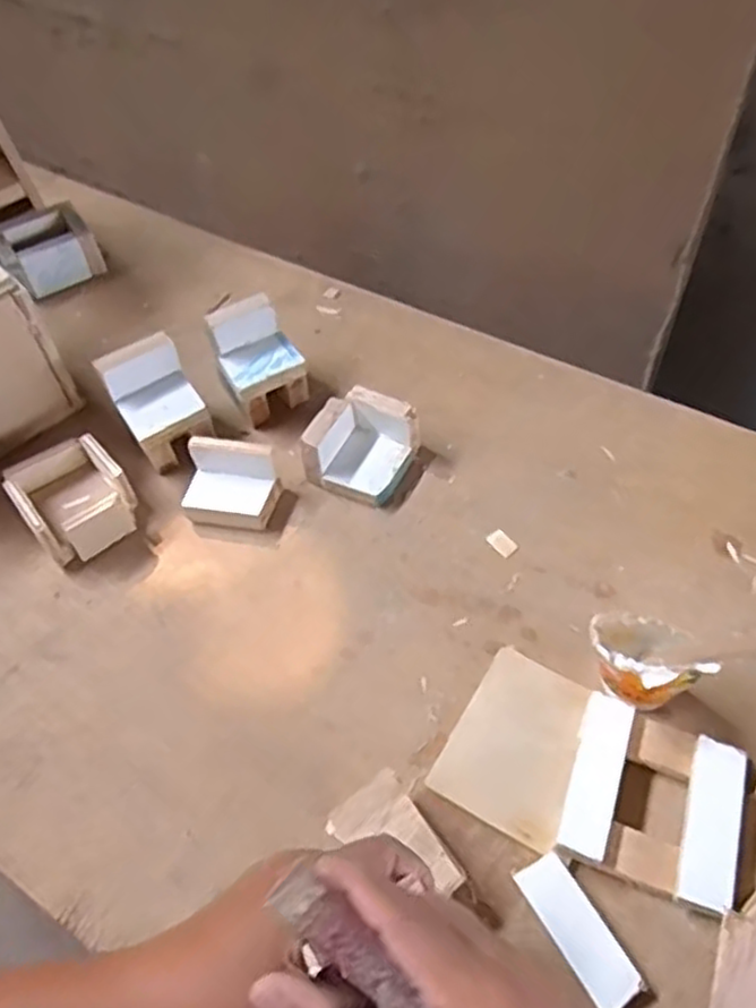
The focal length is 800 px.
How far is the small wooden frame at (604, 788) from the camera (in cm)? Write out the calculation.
Opposite edges: (572, 769), (744, 839)
Actual size ~ 10.4 cm
Apparent size = sqrt((744 - 572)**2 + (839 - 769)**2) = 186 px
Depth = focal length * actual size / apparent size = 800 * 10.4 / 186 = 44.7 cm
